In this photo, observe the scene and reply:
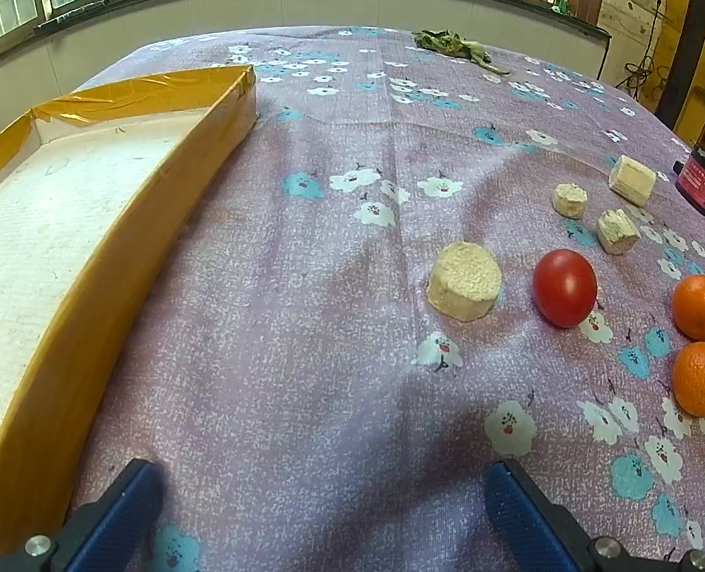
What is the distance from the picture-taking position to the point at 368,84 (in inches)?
12.98

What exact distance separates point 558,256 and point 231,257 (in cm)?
13.7

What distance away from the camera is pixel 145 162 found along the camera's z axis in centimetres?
22.2

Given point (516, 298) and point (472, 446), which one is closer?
point (472, 446)

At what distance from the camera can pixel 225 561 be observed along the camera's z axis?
83mm

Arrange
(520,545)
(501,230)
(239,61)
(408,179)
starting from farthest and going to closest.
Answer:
1. (239,61)
2. (408,179)
3. (501,230)
4. (520,545)

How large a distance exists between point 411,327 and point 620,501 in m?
0.104

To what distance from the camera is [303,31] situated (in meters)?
0.507

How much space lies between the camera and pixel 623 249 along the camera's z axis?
0.186m

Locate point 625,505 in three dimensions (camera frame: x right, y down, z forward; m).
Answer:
(0.101, 0.072, 0.097)

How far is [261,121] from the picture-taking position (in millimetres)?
255

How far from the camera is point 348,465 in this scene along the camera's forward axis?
10.5 cm

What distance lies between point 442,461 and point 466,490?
0.040 ft

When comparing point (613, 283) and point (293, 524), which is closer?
point (293, 524)

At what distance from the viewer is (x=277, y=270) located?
157 millimetres

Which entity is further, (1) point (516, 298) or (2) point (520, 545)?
(1) point (516, 298)

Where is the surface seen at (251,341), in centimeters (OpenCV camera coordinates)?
(-3.5, 1.9, 13.3)

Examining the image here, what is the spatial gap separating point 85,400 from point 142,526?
47 mm

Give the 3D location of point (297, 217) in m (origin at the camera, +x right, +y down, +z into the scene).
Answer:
(-0.025, -0.033, 0.180)

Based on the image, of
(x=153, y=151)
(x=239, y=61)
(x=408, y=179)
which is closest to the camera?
(x=408, y=179)

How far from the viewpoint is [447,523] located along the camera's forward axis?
0.095 meters

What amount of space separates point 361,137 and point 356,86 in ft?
0.383

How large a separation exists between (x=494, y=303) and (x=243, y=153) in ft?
0.557
